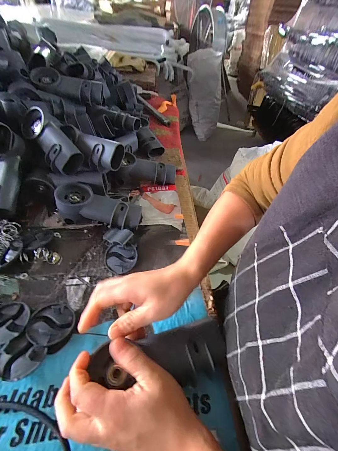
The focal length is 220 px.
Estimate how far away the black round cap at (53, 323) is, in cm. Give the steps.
Edges: (26, 326), (74, 325)
Real span ≈ 6.5 cm
Apparent span = √((74 - 26)² + (326 - 325)²) = 48 px
Depth = focal length · real span / apparent span = 220 · 6.5 / 48 = 29.8 cm
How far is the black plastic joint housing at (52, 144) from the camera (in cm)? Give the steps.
Edges: (27, 110), (77, 171)
Real span ≈ 15.7 cm
Apparent span = √((77 - 27)² + (171 - 110)²) = 79 px
Depth = focal length · real span / apparent span = 220 · 15.7 / 79 = 43.7 cm
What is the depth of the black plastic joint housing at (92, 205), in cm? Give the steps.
Edges: (54, 199), (141, 211)
Real span ≈ 17.3 cm
Apparent span = √((141 - 54)² + (211 - 199)²) = 88 px
Depth = focal length · real span / apparent span = 220 · 17.3 / 88 = 43.2 cm
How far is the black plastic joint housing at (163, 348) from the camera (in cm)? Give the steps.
Edges: (90, 378), (225, 344)
Real span ≈ 16.6 cm
Apparent span = √((225 - 90)² + (378 - 344)²) = 139 px
Depth = focal length · real span / apparent span = 220 · 16.6 / 139 = 26.3 cm
